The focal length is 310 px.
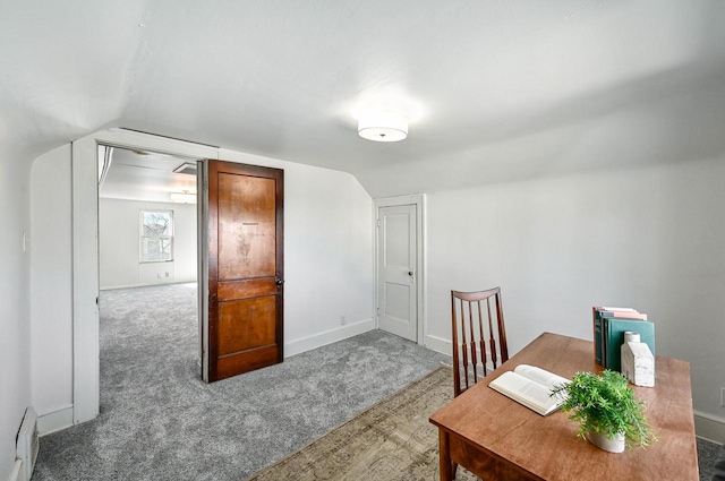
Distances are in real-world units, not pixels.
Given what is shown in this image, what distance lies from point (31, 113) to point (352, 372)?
2960 millimetres

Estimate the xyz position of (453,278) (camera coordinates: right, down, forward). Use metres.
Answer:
(1.07, 0.45, 3.63)

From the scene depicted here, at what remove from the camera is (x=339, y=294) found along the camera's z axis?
415 centimetres

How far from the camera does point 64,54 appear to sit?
3.43 ft

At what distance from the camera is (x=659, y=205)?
2.31 metres

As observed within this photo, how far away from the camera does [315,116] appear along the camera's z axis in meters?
2.20

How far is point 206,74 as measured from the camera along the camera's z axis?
1621 millimetres

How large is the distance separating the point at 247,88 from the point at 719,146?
3003mm

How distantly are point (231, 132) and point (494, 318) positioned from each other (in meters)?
3.06

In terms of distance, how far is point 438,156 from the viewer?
10.5ft

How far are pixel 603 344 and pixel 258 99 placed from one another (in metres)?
2.36

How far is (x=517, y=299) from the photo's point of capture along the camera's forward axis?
3.13m

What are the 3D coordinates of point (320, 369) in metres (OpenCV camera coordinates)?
(-0.45, 1.36, 3.25)

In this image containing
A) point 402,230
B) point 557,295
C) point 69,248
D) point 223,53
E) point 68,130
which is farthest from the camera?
point 402,230

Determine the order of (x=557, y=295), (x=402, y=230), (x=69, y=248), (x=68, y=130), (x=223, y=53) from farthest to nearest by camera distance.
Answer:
(x=402, y=230) → (x=557, y=295) → (x=69, y=248) → (x=68, y=130) → (x=223, y=53)

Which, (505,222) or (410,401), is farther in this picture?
(505,222)

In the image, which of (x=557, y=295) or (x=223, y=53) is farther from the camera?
(x=557, y=295)

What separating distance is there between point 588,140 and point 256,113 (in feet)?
8.15

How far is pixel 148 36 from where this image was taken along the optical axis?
130 cm

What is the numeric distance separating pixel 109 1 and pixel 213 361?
2.82 meters

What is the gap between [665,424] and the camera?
1.09 metres

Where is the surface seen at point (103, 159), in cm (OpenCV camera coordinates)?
(-329, -104, 393)

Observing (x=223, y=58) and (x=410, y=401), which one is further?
(x=410, y=401)
